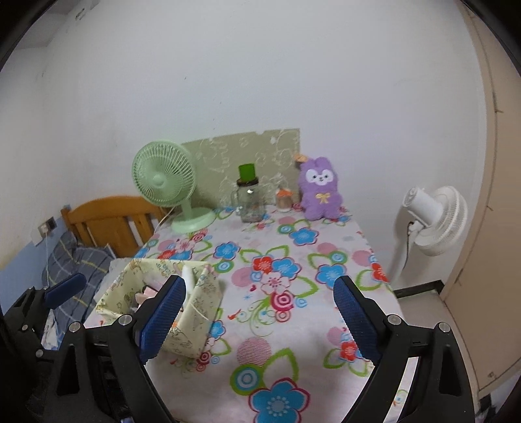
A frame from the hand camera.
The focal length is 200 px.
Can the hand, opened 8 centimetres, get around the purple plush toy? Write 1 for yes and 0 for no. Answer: 0
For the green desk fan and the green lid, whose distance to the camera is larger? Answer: the green lid
